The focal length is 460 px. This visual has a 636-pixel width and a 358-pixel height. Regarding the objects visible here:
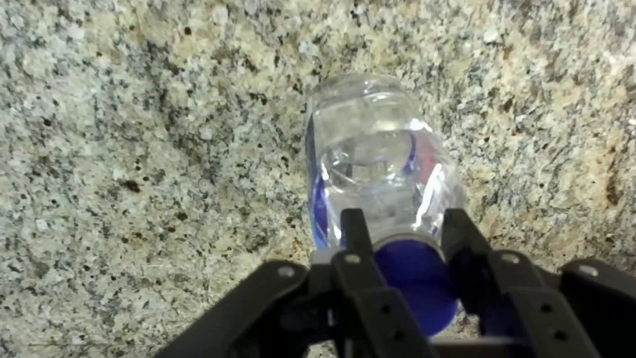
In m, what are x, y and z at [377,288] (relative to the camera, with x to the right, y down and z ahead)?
(0.014, 0.025, 0.105)

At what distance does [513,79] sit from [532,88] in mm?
18

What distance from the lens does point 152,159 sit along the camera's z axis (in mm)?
330

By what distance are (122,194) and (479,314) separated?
11.15 inches

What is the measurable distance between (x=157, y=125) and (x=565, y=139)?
11.88 inches

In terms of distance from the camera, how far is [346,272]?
0.391 ft

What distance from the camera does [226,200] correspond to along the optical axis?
0.35 meters

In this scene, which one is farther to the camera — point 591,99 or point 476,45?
point 591,99

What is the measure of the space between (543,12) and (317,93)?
162 mm

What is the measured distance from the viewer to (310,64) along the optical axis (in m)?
0.31

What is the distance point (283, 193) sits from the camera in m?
0.35

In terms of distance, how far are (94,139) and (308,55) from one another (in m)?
0.16

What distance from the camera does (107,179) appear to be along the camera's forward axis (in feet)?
1.09

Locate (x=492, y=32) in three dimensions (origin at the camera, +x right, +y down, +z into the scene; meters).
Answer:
(0.117, -0.099, 0.309)

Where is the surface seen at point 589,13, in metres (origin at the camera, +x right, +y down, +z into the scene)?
(0.182, -0.111, 0.309)

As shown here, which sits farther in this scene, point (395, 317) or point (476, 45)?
point (476, 45)

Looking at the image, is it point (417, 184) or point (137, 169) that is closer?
point (417, 184)

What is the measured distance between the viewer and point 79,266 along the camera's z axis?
36.3cm

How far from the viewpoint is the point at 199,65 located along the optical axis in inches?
11.97

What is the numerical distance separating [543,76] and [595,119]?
60 mm

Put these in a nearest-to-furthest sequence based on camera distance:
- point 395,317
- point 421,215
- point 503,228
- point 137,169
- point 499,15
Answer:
point 395,317, point 421,215, point 499,15, point 137,169, point 503,228

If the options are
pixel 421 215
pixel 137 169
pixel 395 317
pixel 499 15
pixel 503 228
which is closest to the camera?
pixel 395 317

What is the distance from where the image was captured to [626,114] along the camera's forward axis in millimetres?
343
